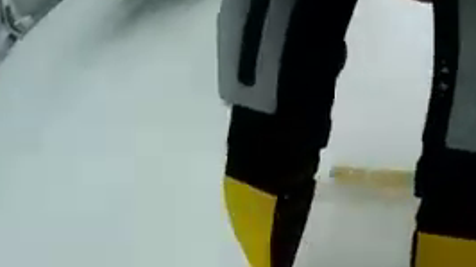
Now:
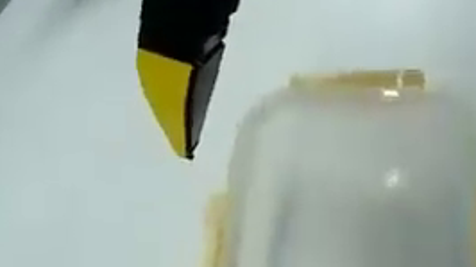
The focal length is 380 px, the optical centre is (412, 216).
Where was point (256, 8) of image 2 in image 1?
hidden
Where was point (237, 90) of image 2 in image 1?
hidden
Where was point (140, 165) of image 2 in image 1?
[167, 211]
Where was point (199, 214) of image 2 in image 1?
out of view
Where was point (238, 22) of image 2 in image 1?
hidden
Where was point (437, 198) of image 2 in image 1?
out of view
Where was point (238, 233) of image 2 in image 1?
out of view
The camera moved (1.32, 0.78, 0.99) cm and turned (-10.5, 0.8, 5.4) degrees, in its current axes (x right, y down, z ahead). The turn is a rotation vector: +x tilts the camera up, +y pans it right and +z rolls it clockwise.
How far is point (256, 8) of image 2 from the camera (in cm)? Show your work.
Match in image 1: hidden, so can't triangulate
Depth ~ 29.6 cm
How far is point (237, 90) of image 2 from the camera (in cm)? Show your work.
Match in image 1: hidden, so can't triangulate
Depth ~ 25.7 cm
